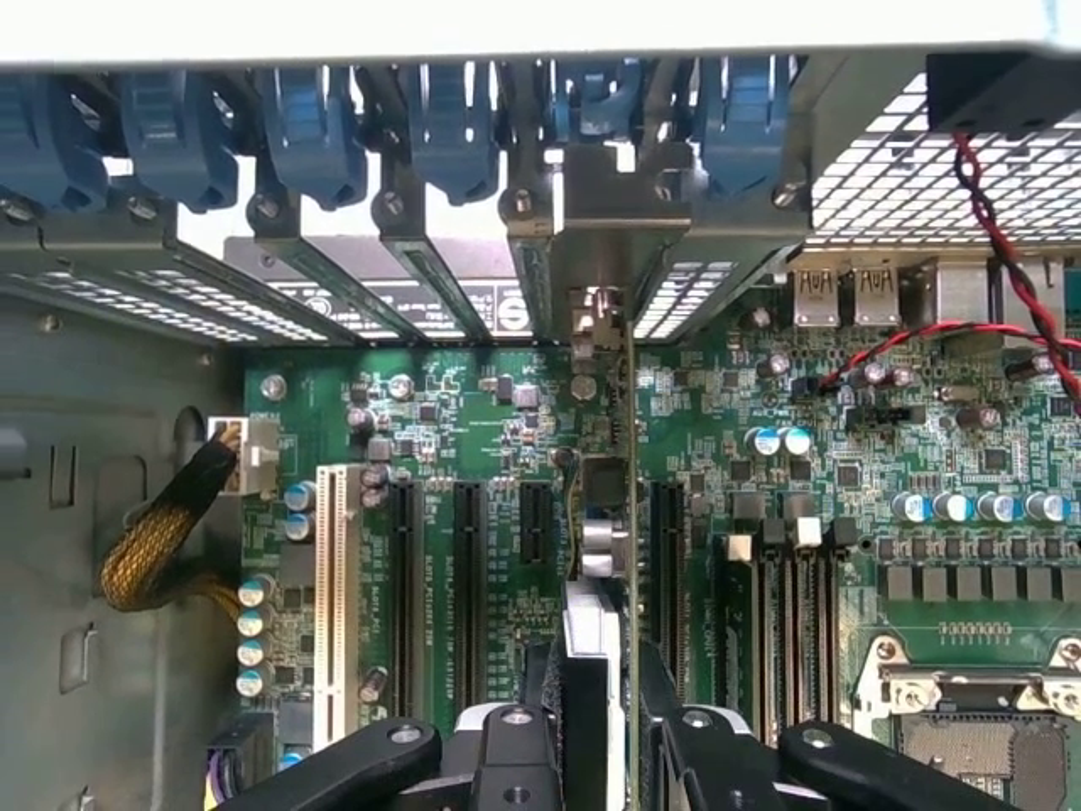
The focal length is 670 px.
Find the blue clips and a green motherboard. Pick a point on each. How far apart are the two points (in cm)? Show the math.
Blue clips: pixel (456, 117), depth ≈ 9.1 cm
Green motherboard: pixel (796, 406), depth ≈ 21.0 cm
Difference in the image plane ≈ 10.0 cm
Depth difference = 21.0 - 9.1 = 11.9 cm
Straight-line distance = √(difference in the image plane² + depth difference²) = √(10.0² + 11.9²) = 15.5 cm
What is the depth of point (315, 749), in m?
0.198
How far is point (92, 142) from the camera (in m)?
0.099
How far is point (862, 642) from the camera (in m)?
0.205
